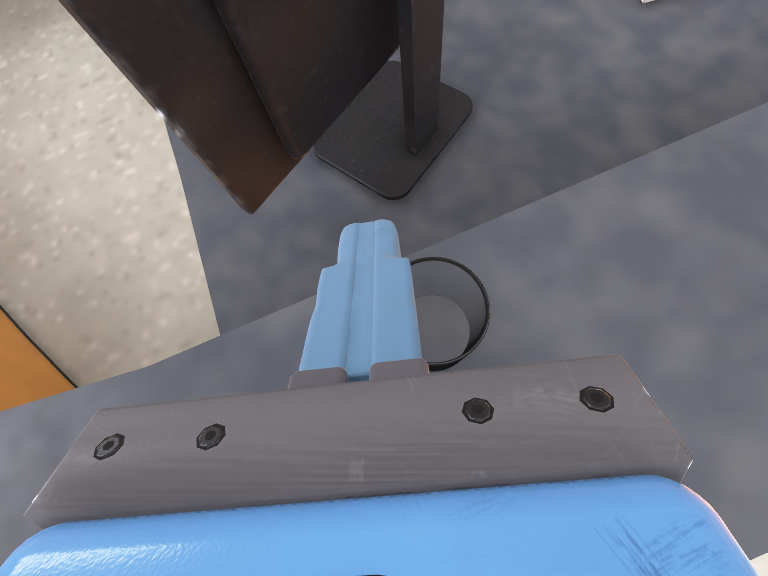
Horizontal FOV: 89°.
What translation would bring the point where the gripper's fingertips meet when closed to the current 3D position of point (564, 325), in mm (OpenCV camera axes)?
(167, 47, 199)

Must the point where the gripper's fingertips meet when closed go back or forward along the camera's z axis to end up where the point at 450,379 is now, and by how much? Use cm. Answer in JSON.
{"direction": "back", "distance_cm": 8.7}

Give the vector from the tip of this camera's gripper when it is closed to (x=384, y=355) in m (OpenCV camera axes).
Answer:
(0.004, 0.028, -0.067)

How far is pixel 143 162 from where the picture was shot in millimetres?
1833

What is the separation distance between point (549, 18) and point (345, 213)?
0.502 meters

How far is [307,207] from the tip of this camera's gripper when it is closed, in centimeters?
49.2

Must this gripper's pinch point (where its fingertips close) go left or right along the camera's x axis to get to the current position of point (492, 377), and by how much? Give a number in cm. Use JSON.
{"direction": "right", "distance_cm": 2.2}

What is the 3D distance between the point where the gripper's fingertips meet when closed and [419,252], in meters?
0.241

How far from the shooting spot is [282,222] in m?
0.613

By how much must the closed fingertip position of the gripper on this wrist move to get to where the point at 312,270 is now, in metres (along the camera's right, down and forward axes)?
(-0.103, -0.013, 0.430)

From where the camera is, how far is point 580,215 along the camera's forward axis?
0.383 m

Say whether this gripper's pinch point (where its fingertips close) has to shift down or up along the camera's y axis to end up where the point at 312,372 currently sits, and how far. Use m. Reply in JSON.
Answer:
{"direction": "down", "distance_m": 0.032}

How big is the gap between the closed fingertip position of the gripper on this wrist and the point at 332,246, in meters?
0.447

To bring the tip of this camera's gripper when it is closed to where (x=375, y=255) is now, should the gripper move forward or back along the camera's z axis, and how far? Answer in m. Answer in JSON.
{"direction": "back", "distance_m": 0.030}

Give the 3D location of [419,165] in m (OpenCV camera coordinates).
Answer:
(0.055, -0.190, 0.604)

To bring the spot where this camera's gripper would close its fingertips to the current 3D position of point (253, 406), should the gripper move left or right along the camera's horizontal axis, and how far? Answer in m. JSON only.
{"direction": "left", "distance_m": 0.019}

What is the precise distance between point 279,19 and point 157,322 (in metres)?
1.540

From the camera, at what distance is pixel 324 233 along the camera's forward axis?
0.599 metres

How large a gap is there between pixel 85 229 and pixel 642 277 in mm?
2123

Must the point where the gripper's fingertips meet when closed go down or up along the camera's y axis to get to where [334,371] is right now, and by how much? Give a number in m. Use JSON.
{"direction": "down", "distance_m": 0.031}
